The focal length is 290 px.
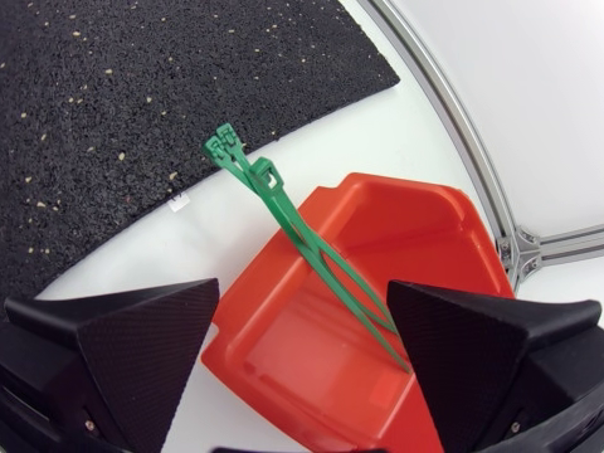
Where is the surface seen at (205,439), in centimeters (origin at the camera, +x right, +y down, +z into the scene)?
(-7.0, 15.7, 15.8)

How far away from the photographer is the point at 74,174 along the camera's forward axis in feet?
0.44

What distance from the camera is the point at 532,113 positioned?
309 mm

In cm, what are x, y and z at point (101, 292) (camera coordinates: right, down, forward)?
(-12.6, 4.3, 14.5)

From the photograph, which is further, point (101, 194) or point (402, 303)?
point (101, 194)

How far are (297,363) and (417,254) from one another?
0.394 ft

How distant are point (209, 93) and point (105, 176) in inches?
3.88

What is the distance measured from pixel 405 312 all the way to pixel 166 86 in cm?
20.6

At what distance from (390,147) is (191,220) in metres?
0.23

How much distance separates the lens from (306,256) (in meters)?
0.14

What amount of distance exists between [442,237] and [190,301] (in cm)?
14.6

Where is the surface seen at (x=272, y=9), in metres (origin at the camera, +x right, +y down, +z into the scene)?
(-0.033, -0.229, 0.238)

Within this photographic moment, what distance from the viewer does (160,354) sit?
65 millimetres

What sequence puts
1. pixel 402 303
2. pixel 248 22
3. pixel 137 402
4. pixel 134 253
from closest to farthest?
1. pixel 137 402
2. pixel 402 303
3. pixel 134 253
4. pixel 248 22

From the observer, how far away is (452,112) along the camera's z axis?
377 millimetres

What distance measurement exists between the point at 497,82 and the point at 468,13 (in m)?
0.12

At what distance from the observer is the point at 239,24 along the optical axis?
214mm

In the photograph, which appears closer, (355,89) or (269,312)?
(269,312)

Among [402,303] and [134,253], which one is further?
[134,253]

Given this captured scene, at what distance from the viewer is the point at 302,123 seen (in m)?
0.23

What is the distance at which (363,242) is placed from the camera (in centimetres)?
20.9

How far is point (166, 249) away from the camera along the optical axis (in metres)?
0.17

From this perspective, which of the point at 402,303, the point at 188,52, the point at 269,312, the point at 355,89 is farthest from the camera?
the point at 355,89
